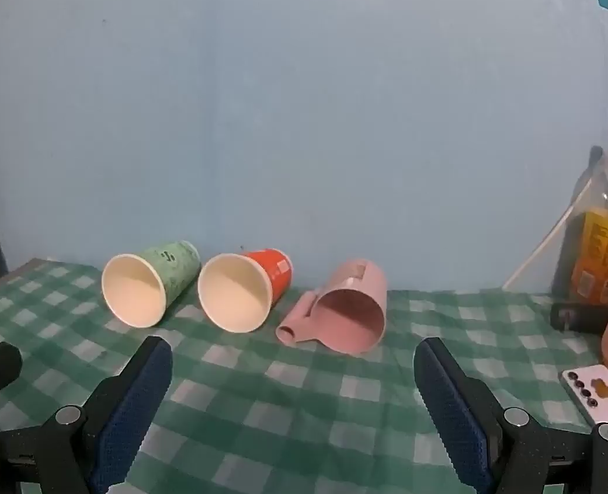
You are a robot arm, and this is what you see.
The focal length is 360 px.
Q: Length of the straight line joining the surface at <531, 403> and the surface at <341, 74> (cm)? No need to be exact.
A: 41 centimetres
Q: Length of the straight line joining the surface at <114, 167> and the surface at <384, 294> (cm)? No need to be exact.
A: 41 centimetres
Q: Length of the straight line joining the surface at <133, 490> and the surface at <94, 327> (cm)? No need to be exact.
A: 23 centimetres
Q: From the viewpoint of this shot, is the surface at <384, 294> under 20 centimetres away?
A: nope
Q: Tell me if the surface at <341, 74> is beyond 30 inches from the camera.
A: nope
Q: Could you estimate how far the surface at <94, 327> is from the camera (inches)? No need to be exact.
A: 14 inches
